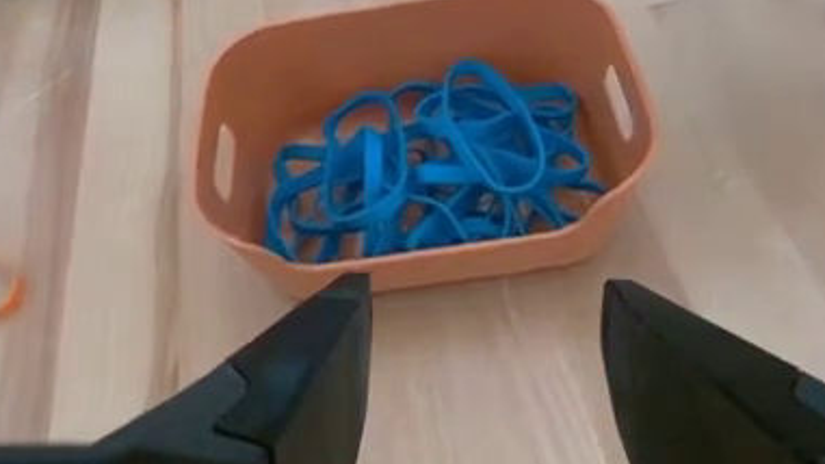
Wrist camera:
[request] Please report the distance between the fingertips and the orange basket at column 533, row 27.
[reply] That's about 19.4 cm.
